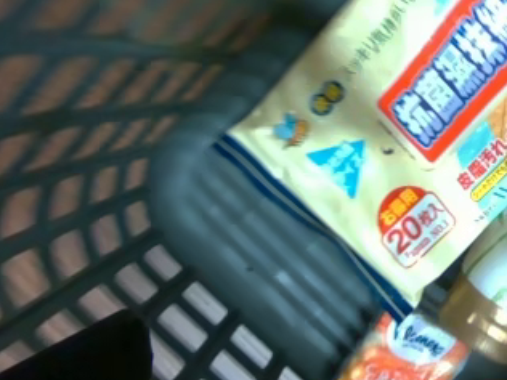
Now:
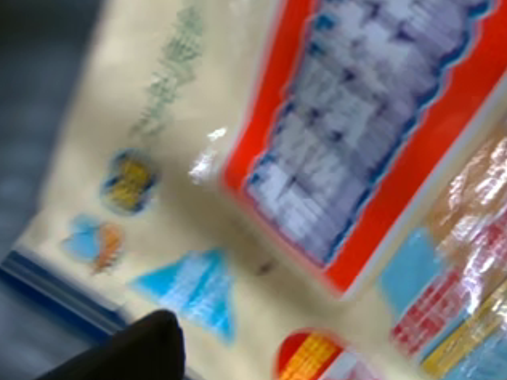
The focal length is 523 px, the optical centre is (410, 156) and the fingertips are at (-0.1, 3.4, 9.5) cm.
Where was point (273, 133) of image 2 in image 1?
[416, 79]
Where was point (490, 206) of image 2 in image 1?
out of view
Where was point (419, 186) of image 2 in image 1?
[488, 104]
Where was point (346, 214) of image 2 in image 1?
[445, 120]
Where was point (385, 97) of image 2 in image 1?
[480, 64]
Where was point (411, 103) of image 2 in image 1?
[491, 67]
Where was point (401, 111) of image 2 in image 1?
[486, 70]
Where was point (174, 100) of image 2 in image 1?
[365, 59]
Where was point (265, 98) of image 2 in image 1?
[418, 62]
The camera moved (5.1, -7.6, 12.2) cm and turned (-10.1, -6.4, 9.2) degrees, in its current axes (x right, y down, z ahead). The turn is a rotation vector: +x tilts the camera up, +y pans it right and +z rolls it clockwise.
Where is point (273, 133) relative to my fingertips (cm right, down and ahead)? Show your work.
Same point in image 1: (416, 79)
Lens distortion: small
Without the rotation = (416, 79) rotated by (10.1, 6.4, -9.2) degrees = (455, -24)
Disparity in x = 455 - 273 = 182 px
Pixels from centre = 455 - 410 = 45 px
Depth = (focal length × move right - pixels from centre × move ahead) / disparity = (523 × 5.1 - 45 × 12.2) / 182 = (2667.3 - 549) / 182 = 2118.3 / 182 = 11.6 cm
Right of the camera = (x - centre x) × depth / focal length = (273 - 410) × 11.6 / 523 = -3.0 cm
Down from the camera = (y - centre y) × depth / focal length = (133 - 156) × 11.6 / 523 = -0.5 cm
Offset = (right, down, depth) - fingertips = (-3.0, -0.5, 11.6) - (-0.1, 3.4, 9.5) = (-2.9, -3.9, 2.1) cm
Between the fingers? no
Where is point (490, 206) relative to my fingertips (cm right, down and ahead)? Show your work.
Same point in image 1: out of view, so can't triangulate
Depth ≈ 9.2 cm
Right of the camera = (x - centre x) × depth / focal length = (490 - 410) × 9.2 / 523 = 1.4 cm
Down from the camera = (y - centre y) × depth / focal length = (206 - 156) × 9.2 / 523 = 0.9 cm
Offset = (right, down, depth) - fingertips = (1.4, 0.9, 9.2) - (-0.1, 3.4, 9.5) = (1.5, -2.5, -0.3) cm
Between the fingers? no
